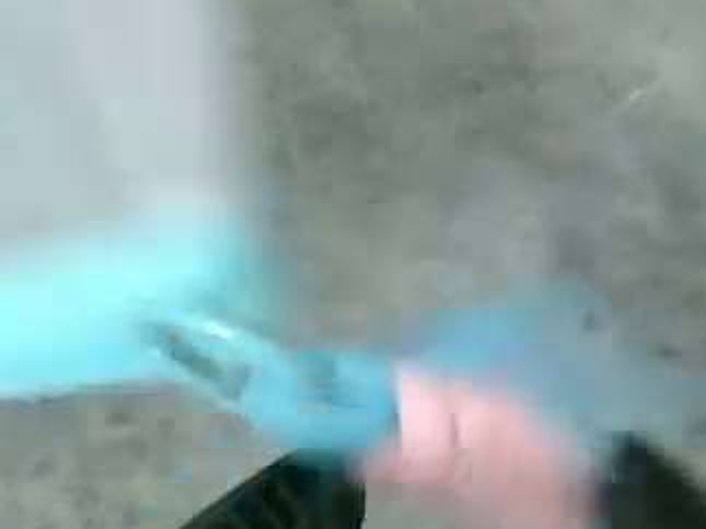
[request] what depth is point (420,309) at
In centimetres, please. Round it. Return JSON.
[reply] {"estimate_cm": 25}
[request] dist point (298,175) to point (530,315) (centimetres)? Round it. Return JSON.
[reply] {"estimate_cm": 7}
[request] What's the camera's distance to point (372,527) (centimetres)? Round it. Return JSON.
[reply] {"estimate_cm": 25}
